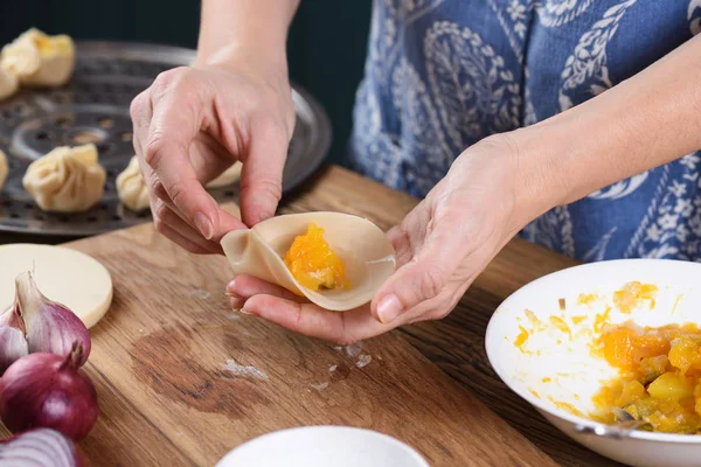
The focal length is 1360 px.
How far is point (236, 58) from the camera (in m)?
0.814
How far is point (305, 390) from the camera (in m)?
0.686
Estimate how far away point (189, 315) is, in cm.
74.7
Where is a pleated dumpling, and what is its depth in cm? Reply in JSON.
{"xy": [314, 257], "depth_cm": 71.8}
